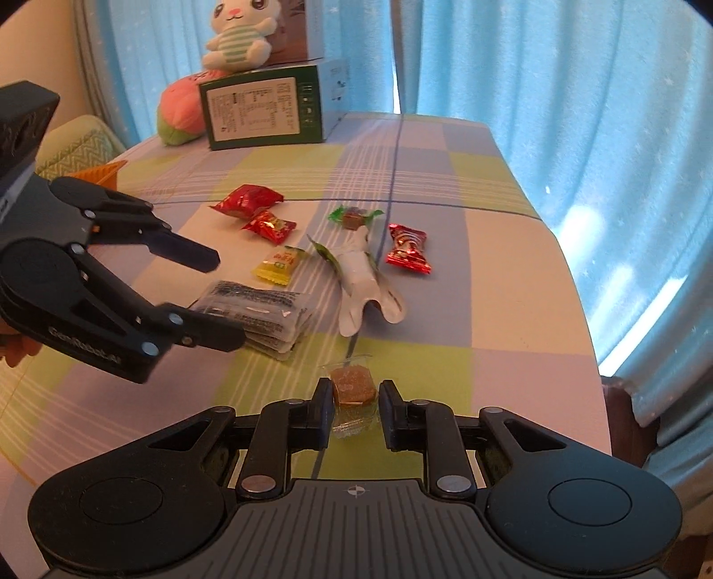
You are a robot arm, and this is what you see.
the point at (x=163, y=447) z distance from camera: 6.7 centimetres
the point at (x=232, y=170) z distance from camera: 41.6 centimetres
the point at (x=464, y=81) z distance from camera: 58.1 centimetres
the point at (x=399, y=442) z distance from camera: 9.4 centimetres
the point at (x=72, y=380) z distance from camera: 19.2 centimetres
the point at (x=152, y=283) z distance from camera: 26.6 centimetres
